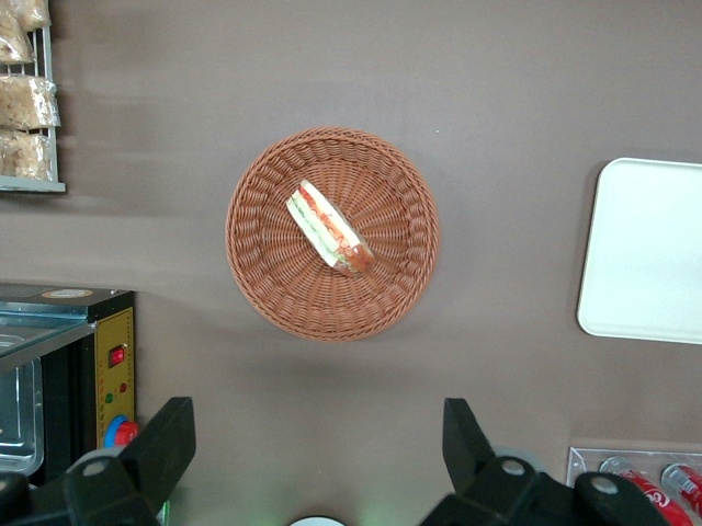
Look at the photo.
Is the distance from the camera to the sandwich at <327, 229> smaller than the distance from the camera to the surface at <235, 339>? Answer: Yes.
If I'm looking through this camera, how far away is the surface at <82, 115> in cm? Digits only. Answer: 61.4
In this picture, how far from the camera is the basket at <264, 275> in cm? Digits only. Answer: 62.3
From where this photo was taken, how far away is the surface at <148, 269> in cm? Digits only. Answer: 64.3
